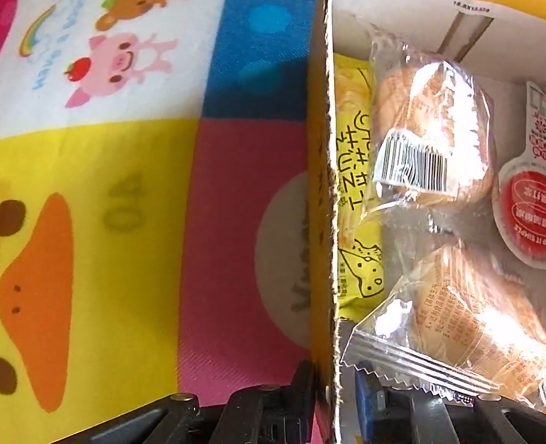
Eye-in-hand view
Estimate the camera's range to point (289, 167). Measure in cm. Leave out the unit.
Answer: 37.7
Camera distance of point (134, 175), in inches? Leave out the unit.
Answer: 15.0
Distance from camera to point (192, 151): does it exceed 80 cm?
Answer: No.
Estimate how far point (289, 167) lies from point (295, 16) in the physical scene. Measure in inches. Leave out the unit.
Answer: 7.6
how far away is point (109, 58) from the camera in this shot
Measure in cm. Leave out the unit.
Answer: 42.2
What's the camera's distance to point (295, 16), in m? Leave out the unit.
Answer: 0.424
